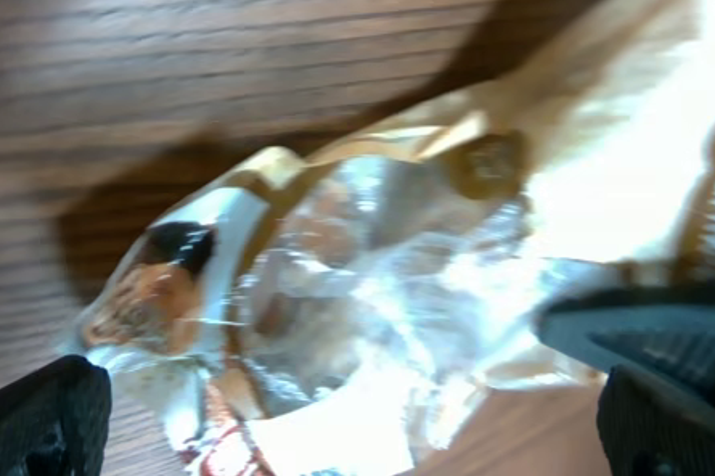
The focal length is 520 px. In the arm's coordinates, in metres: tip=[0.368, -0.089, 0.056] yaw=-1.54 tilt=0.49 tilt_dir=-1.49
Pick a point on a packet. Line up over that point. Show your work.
Packet: pixel (309, 319)
Where the gripper would land: (273, 282)
Offset right in the picture ≈ 0.008 m
Offset up in the picture ≈ -0.011 m
Picture right, in the arm's axes = (cos(yaw), sin(yaw)) = (cos(-1.54), sin(-1.54)) = (0.031, -1.000)
Picture up, in the arm's axes = (-sin(yaw), cos(yaw)) = (1.000, 0.031)
Move = offset right · picture right + offset up · picture up = 0.008 · (0.031, -1.000) + (-0.011) · (1.000, 0.031) = (-0.011, -0.008) m
Target = tip + move = (0.368, -0.089) + (-0.011, -0.008) = (0.357, -0.097) m
Distance to move = √((-0.011)² + (-0.008)²) = 0.014 m
Lined up already (within 0.02 m)? 0.014 < 0.02, so yes
